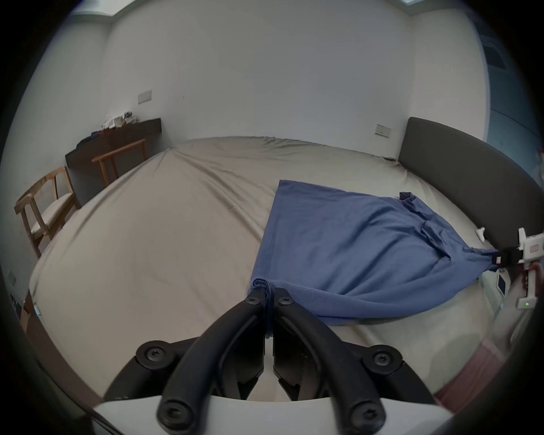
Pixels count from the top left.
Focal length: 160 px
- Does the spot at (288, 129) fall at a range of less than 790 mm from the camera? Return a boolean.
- False
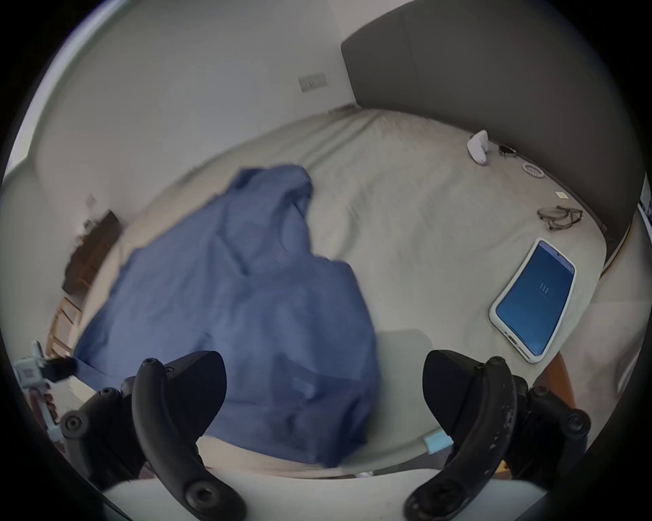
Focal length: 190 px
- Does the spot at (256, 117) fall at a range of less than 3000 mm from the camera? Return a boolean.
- True
